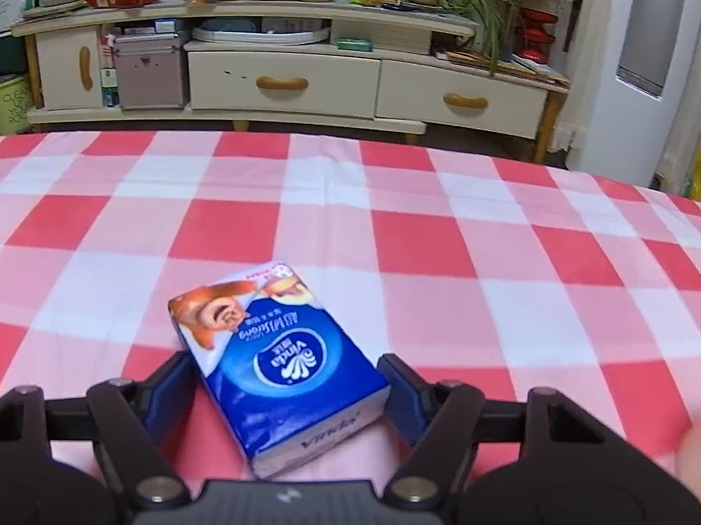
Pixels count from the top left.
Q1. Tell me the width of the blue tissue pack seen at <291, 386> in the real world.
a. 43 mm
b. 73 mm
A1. a

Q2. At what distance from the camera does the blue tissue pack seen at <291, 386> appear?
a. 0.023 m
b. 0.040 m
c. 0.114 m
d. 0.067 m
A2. c

